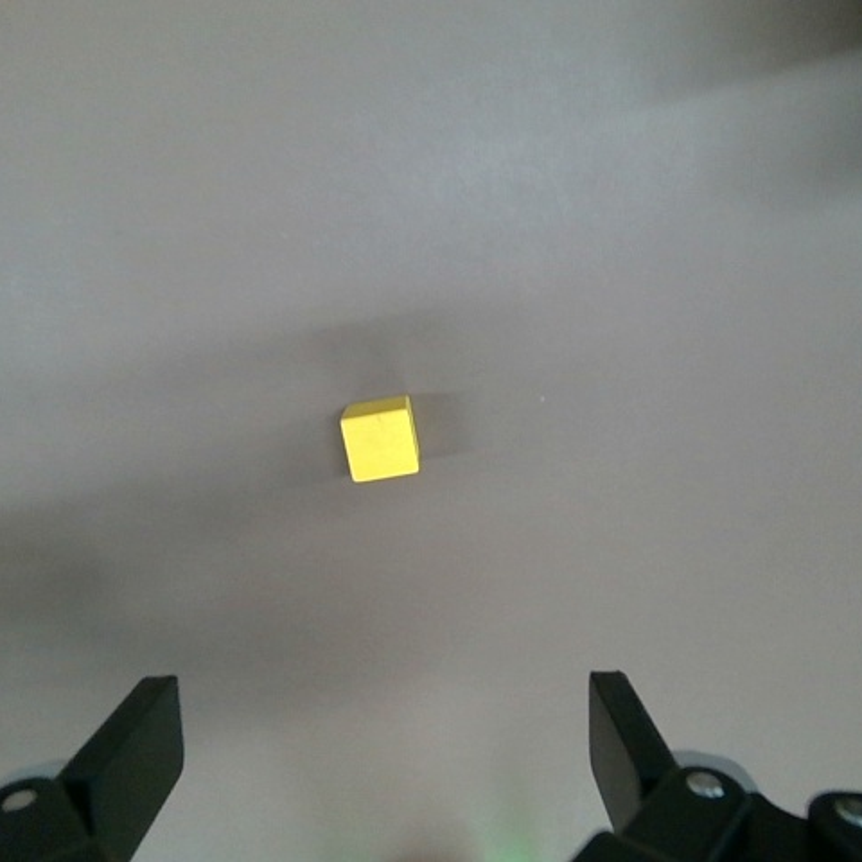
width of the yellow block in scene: 5.0 centimeters
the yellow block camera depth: 50.3 centimeters
